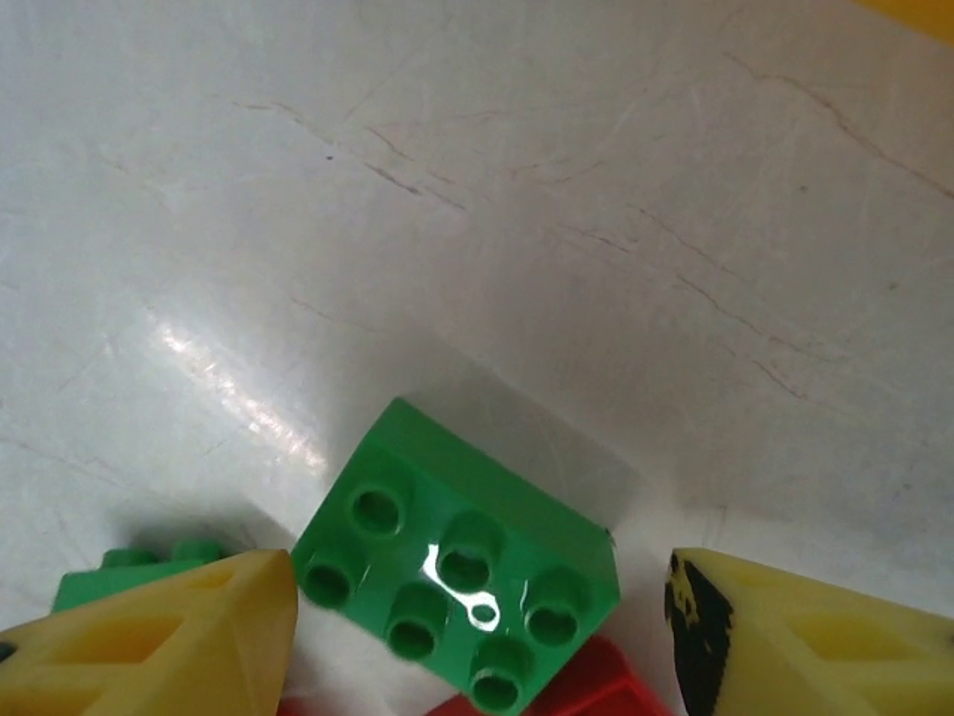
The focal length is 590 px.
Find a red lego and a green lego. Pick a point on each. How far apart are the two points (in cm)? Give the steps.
Red lego: at (598, 685), depth ≈ 10.7 cm
Green lego: at (455, 560), depth ≈ 9.4 cm
Difference across the image ≈ 3.8 cm
Depth difference = 10.7 - 9.4 = 1.3 cm
Total distance = sqrt(difference across the image^2 + depth difference^2) = sqrt(3.8^2 + 1.3^2) = 4.0 cm
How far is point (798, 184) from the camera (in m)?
0.090
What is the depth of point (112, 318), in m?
0.111
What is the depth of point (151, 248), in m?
0.106
